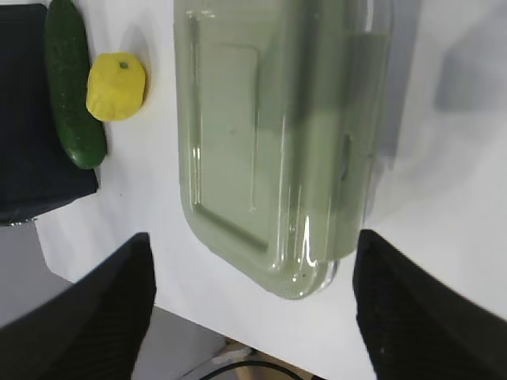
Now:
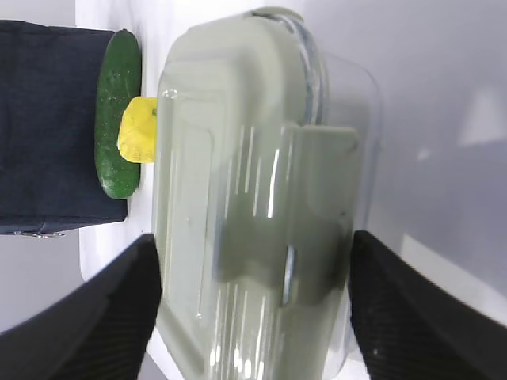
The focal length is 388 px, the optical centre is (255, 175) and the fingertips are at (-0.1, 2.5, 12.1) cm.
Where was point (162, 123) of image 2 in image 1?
[182, 47]
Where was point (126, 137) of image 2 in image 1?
[98, 94]
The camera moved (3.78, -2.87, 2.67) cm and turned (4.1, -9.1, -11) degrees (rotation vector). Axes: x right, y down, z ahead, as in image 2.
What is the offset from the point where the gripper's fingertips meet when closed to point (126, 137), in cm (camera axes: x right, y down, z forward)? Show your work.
In image 1: (98, 94)
Lens distortion: small
With the camera's turn undone = (98, 94) rotated by (-4.1, 9.1, 11) degrees = (182, 105)
Parallax in x = 182 − 126 = 56 px
Pixels from centre = 182 − 255 = -73 px
Depth = (focal length × move right − pixels from centre × move ahead) ÷ parallax = (388 × 3.78 − (-73) × 2.67) ÷ 56 = (1466.64 − (-194.91)) ÷ 56 = 1661.55 ÷ 56 = 29.7 cm
Right of the camera = (x − centre x) × depth ÷ focal length = (126 − 255) × 29.7 ÷ 388 = -9.9 cm
Down from the camera = (y − centre y) × depth ÷ focal length = (137 − 175) × 29.7 ÷ 388 = -2.9 cm
From the fingertips = (right, down, depth) − fingertips = (-9.9, -2.9, 29.7) − (-0.1, 2.5, 12.1) = (-9.8, -5.4, 17.6) cm
Between the fingers? no
